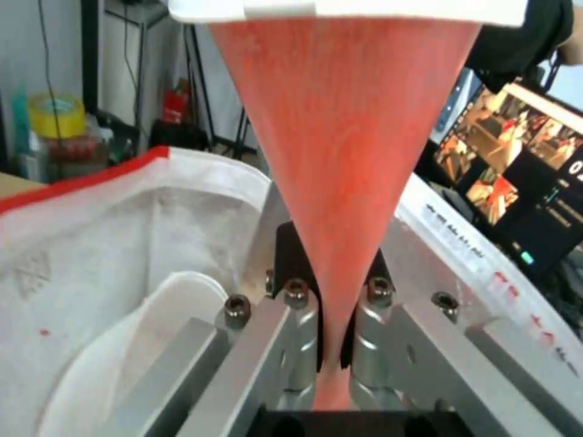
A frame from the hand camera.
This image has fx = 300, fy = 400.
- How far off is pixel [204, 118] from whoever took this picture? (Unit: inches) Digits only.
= 98.0
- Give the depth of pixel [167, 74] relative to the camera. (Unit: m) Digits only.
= 2.096
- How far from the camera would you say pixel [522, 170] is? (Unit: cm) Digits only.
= 115.2
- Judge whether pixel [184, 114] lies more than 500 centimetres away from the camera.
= No.
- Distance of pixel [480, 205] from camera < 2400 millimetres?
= Yes.
